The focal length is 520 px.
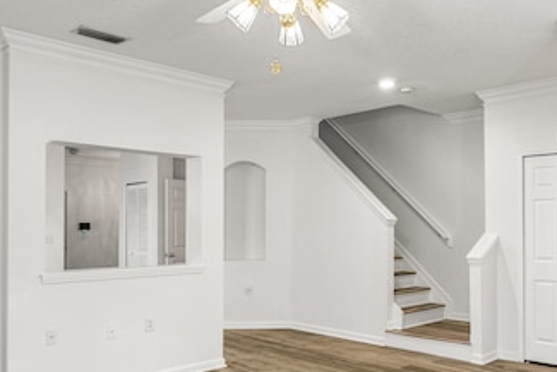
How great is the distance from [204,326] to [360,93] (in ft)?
9.14

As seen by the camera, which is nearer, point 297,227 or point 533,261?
point 533,261

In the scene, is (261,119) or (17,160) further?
(261,119)

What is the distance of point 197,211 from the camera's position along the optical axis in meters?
5.00

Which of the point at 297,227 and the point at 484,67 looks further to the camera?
the point at 297,227

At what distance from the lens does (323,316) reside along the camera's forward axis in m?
6.34

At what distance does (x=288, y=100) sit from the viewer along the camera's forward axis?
5.76 m

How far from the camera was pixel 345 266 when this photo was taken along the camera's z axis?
612 cm

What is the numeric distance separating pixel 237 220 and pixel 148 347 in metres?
2.95

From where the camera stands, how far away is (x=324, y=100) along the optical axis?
5.74 metres

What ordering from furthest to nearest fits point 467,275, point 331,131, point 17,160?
point 331,131, point 467,275, point 17,160

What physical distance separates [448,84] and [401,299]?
8.63 feet

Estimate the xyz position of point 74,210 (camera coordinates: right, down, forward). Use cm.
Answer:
(-282, 37, 776)

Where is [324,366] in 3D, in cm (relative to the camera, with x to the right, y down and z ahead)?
(45, 173, 483)

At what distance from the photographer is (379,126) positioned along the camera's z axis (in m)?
7.37

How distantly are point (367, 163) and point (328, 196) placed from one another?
53.9 inches

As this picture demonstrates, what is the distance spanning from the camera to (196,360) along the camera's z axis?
478 cm

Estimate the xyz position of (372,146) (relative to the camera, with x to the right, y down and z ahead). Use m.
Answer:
(1.39, -0.56, 7.48)

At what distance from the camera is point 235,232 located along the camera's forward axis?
7273 mm

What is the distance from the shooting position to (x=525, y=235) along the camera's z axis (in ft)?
15.9

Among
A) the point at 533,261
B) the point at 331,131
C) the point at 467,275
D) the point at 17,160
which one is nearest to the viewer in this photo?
the point at 17,160

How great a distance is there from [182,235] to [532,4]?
5644 mm

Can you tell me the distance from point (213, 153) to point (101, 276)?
1.50 meters
